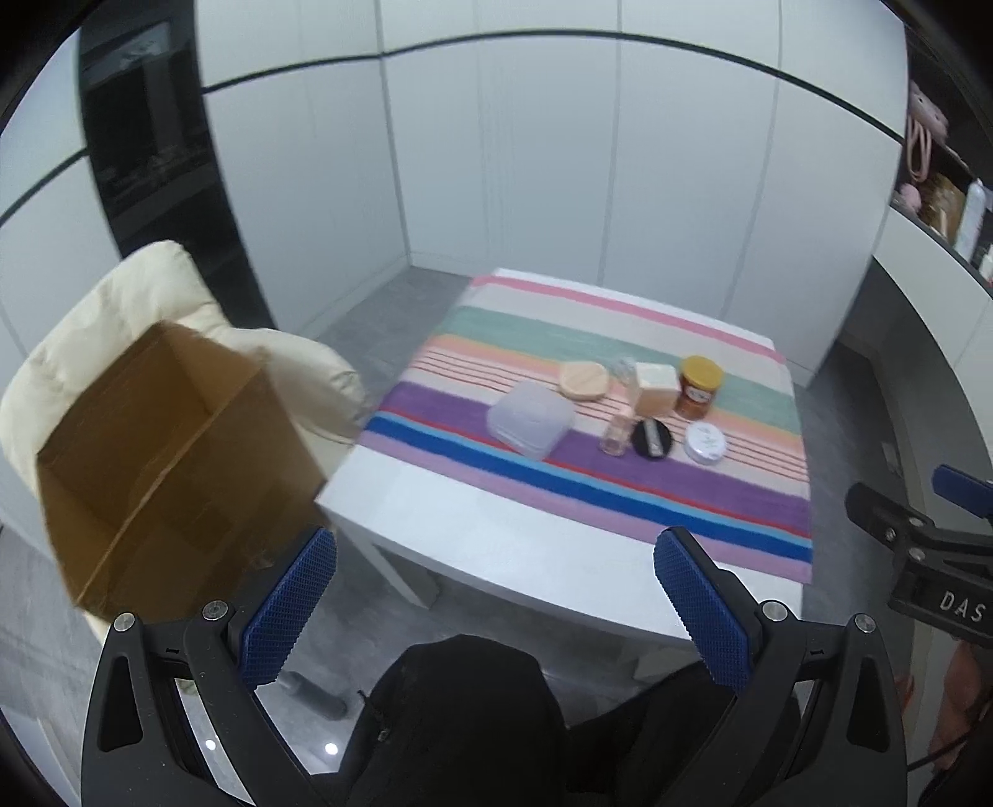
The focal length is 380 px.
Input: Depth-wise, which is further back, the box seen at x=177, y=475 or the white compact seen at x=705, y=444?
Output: The white compact
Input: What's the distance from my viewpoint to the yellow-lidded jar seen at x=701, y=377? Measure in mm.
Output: About 412 millimetres
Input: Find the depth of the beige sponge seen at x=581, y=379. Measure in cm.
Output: About 47.5 centimetres
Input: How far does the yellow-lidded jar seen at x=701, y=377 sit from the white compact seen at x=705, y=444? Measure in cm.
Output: About 8.1 centimetres
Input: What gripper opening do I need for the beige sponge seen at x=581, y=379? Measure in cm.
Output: About 6.7 centimetres
